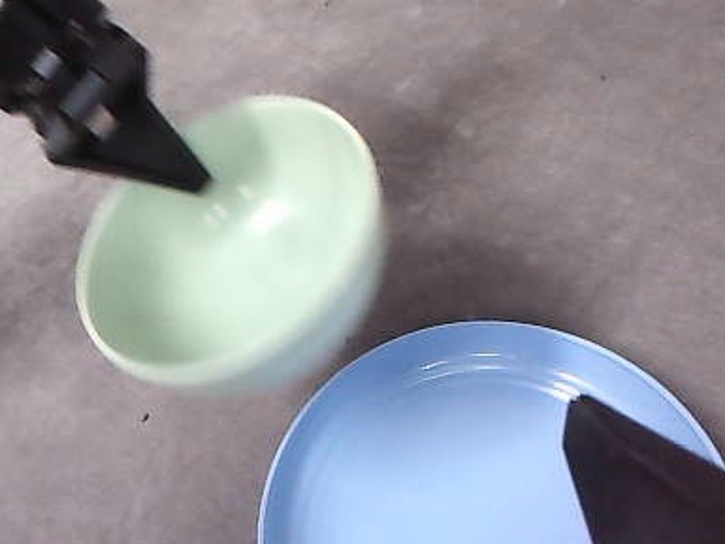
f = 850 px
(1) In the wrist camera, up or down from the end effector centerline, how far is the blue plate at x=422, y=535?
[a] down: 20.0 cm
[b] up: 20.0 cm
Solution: [a] down: 20.0 cm
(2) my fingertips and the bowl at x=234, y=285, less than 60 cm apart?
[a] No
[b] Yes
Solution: [b] Yes
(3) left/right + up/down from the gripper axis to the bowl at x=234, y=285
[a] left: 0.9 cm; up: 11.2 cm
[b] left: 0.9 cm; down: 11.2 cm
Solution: [b] left: 0.9 cm; down: 11.2 cm
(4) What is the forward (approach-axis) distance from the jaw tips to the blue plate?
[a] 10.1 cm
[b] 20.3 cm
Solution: [b] 20.3 cm
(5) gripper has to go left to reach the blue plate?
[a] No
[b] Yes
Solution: [a] No
